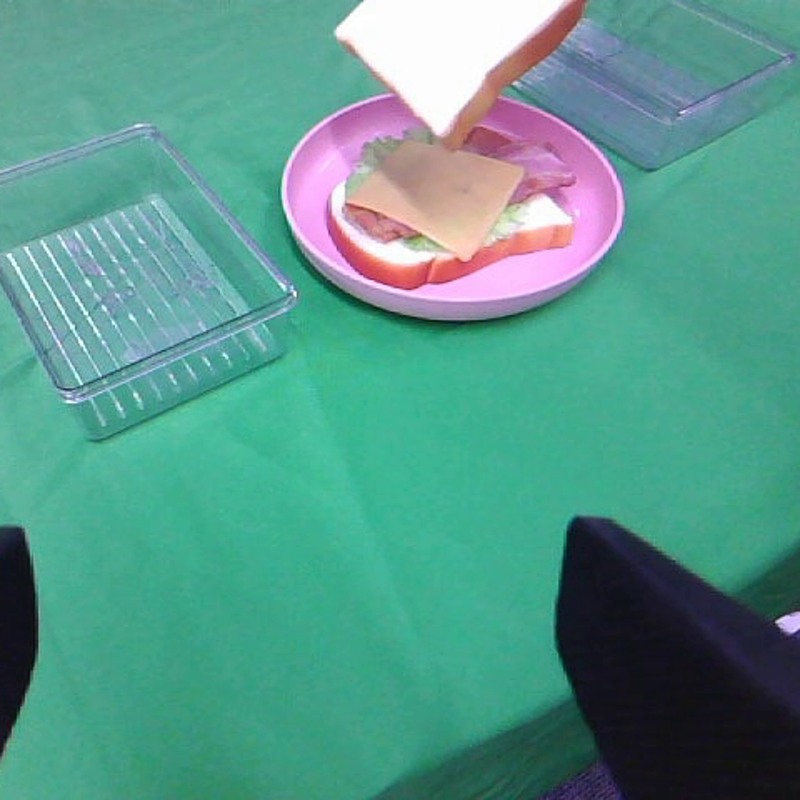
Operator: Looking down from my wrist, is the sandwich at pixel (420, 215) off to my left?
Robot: No
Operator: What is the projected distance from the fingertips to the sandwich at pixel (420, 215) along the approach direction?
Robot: ~40cm
